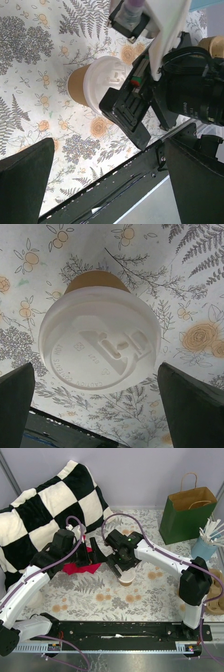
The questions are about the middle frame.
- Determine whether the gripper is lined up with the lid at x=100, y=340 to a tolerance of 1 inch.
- Yes.
